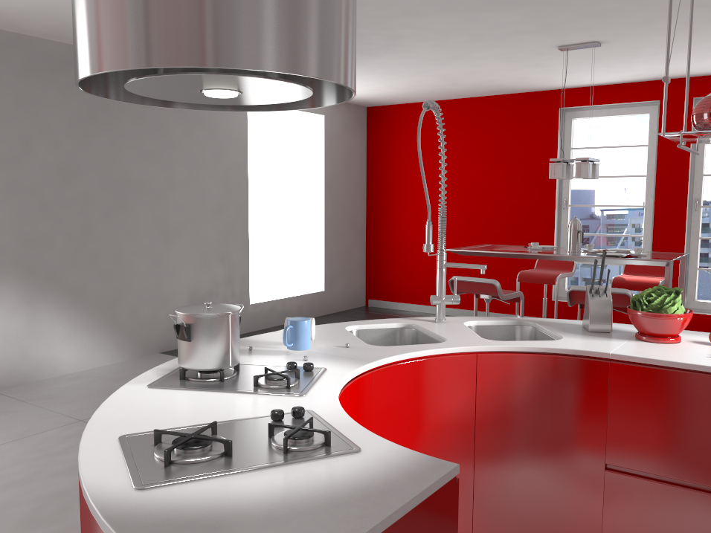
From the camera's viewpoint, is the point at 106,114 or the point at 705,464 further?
the point at 106,114

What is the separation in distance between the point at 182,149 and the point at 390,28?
243 cm

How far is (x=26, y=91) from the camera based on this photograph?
487 centimetres

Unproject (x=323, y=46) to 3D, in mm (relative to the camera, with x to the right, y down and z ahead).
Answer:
(-66, -457, 1373)

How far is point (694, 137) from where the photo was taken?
7.68 feet

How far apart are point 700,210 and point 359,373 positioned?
5.71 metres

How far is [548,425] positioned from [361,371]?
80 cm

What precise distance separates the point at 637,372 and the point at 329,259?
19.7ft

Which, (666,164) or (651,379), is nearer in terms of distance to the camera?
(651,379)

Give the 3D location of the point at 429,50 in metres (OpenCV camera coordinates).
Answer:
(0.59, -1.73, 5.31)

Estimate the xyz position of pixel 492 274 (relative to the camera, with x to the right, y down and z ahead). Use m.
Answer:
(1.61, 0.10, 7.74)

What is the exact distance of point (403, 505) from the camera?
3.71 ft

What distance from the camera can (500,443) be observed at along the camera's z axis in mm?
2417

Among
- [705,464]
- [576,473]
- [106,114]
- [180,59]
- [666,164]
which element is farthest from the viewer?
[666,164]

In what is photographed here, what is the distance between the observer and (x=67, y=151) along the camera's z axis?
5166 millimetres

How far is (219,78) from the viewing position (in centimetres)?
140

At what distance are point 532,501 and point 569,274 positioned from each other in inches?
158

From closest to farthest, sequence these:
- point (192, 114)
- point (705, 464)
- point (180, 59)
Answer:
point (180, 59) < point (705, 464) < point (192, 114)

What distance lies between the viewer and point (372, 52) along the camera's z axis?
5391mm

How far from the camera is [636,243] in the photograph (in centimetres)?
693

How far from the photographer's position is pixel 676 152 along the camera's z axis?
6.53 metres

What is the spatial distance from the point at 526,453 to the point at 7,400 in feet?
12.3

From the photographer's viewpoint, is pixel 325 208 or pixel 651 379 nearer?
pixel 651 379
